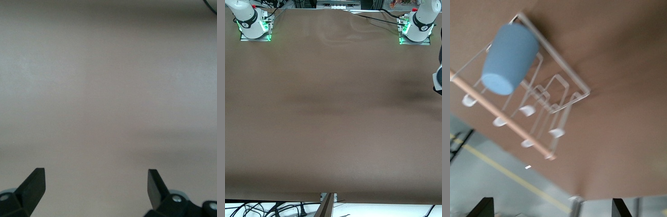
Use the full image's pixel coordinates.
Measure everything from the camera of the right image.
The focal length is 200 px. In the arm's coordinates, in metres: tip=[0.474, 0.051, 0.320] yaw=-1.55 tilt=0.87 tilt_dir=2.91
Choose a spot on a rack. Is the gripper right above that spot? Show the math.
Rack: pixel (561, 82)
Spot straight below the gripper: (609, 23)
Offset right in the image ≈ -0.090 m
Offset up in the image ≈ -0.147 m
Image right, in the arm's axes = (cos(yaw), sin(yaw)) = (cos(-1.55), sin(-1.55)) = (0.021, -1.000)
Image up, in the arm's axes = (-sin(yaw), cos(yaw)) = (1.000, 0.021)
Move = offset right * image right + offset up * image up = -0.090 * (0.021, -1.000) + (-0.147) * (1.000, 0.021) = (-0.149, 0.087) m
Target = tip + move = (0.474, 0.051) + (-0.149, 0.087) = (0.325, 0.138) m
Length of the move = sqrt((-0.149)^2 + 0.087^2) = 0.173 m
Lined up (within 0.02 m)? 0.173 >= 0.02, so no
